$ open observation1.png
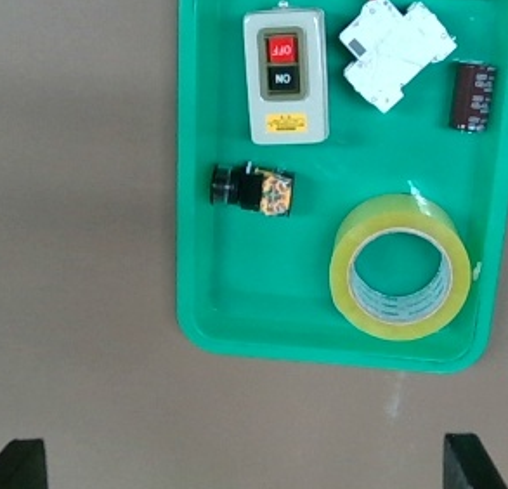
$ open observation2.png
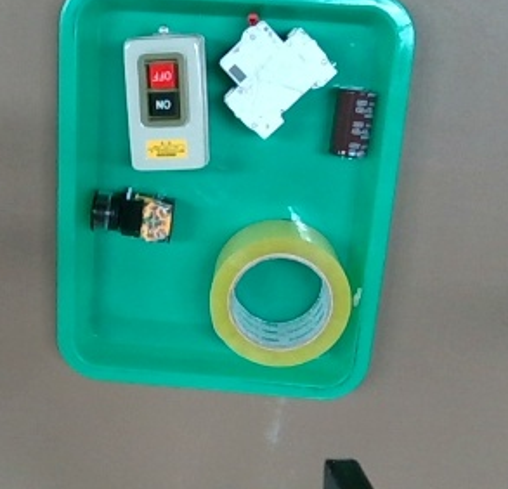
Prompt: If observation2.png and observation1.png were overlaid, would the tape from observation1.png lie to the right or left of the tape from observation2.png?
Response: Right.

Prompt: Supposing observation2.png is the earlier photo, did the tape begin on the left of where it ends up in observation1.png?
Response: Yes.

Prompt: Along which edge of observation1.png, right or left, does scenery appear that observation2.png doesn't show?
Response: Left.

